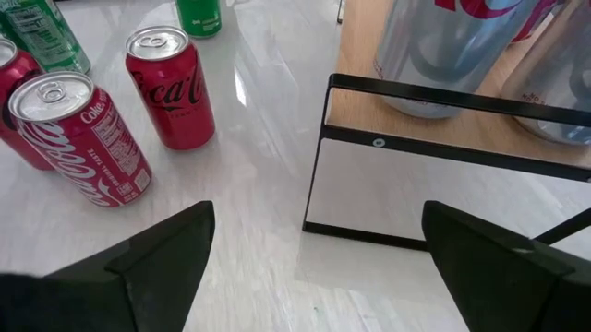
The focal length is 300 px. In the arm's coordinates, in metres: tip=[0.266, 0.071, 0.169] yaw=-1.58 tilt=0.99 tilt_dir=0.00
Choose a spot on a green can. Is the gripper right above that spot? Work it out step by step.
Green can: pixel (199, 17)
Where the gripper would land: (309, 311)
Offset right in the image ≈ -0.157 m
Offset up in the image ≈ 0.397 m
Image right, in the arm's axes = (cos(yaw), sin(yaw)) = (cos(-1.58), sin(-1.58)) = (-0.009, -1.000)
Image up, in the arm's axes = (-sin(yaw), cos(yaw)) = (1.000, -0.009)
Move = offset right · image right + offset up · image up = -0.157 · (-0.009, -1.000) + 0.397 · (1.000, -0.009) = (0.398, 0.153) m
Goal = tip + move = (0.266, 0.071) + (0.398, 0.153) = (0.664, 0.224) m
Distance to move = √(0.398² + 0.153²) = 0.426 m
Lined up (within 0.02 m)? 0.426 ≥ 0.02, so no
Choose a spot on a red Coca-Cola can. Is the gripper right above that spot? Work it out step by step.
Red Coca-Cola can: pixel (70, 124)
Where the gripper would land: (309, 311)
Offset right in the image ≈ -0.170 m
Offset up in the image ≈ 0.097 m
Image right, in the arm's axes = (cos(yaw), sin(yaw)) = (cos(-1.58), sin(-1.58)) = (-0.009, -1.000)
Image up, in the arm's axes = (-sin(yaw), cos(yaw)) = (1.000, -0.009)
Move = offset right · image right + offset up · image up = -0.170 · (-0.009, -1.000) + 0.097 · (1.000, -0.009) = (0.099, 0.169) m
Goal = tip + move = (0.266, 0.071) + (0.099, 0.169) = (0.365, 0.240) m
Distance to move = √(0.099² + 0.169²) = 0.196 m
Lined up (within 0.02 m)? 0.196 ≥ 0.02, so no
